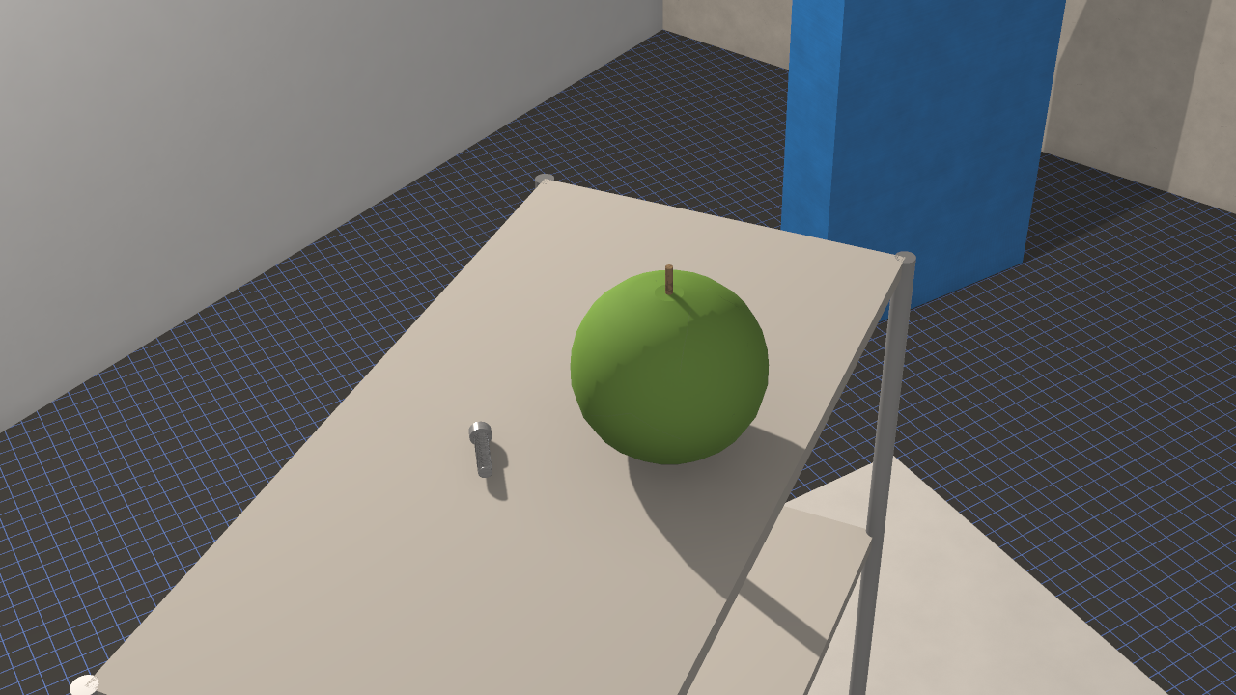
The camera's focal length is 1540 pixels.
How far off is the bolt at <482, 447> from the point at <228, 415>, in metres? Return JSON. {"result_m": 2.45}
Compared with the point at <228, 415>, is the bolt at <482, 447> closer to the camera? Return JSON. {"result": true}
The point at <327, 394> — depth, in metres? Return JSON. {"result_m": 2.91}
Depth check: is the point at <1053, 160> in front of the point at <451, 543> from the camera's point of view? Return JSON. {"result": false}
Is the point at <1081, 657> more remote from the camera than the point at <633, 164>? Return JSON. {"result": false}
